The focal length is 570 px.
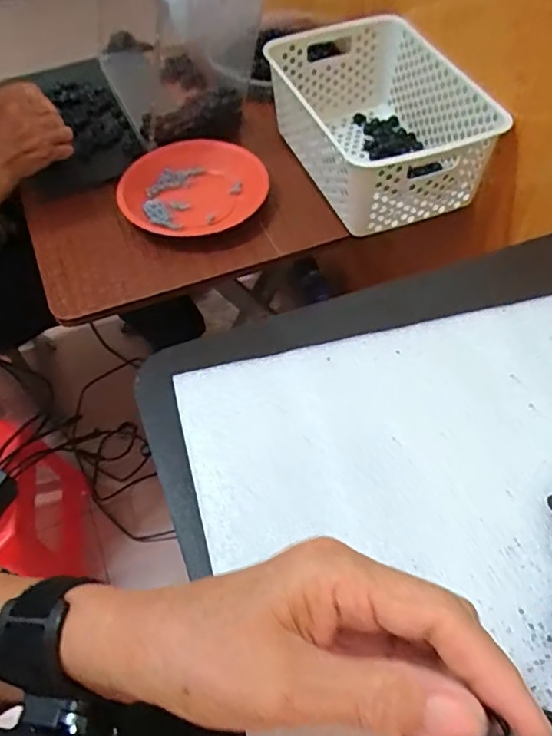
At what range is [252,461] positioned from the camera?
1.036 ft

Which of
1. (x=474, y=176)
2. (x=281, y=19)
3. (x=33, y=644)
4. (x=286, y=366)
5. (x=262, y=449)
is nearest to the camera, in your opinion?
(x=33, y=644)

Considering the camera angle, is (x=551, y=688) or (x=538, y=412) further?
(x=538, y=412)

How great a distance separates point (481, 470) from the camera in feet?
1.019

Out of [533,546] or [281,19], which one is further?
[281,19]

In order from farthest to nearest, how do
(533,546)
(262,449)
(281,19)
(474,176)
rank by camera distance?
(281,19), (474,176), (262,449), (533,546)

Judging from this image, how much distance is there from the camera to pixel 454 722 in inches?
6.49

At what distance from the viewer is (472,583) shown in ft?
0.885

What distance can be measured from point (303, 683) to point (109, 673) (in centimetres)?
7.7

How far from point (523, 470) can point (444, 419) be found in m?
0.051

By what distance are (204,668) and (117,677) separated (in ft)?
0.138

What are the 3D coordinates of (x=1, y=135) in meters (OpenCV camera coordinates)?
(-0.345, -0.287, 0.762)

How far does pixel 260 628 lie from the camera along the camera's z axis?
0.181 m

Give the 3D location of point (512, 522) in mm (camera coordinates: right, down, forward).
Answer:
(122, 80, 289)

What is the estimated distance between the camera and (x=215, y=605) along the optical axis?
191mm

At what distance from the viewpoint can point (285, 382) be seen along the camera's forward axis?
35.0cm

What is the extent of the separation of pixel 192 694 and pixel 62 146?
79.6 centimetres

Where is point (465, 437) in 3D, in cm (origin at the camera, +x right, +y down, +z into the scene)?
(10.8, 4.1, 32.5)

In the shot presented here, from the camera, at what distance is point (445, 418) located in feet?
1.090

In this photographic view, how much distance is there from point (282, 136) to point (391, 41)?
208mm

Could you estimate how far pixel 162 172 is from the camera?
0.848 meters

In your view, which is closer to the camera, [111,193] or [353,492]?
[353,492]

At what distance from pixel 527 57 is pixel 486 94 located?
77mm
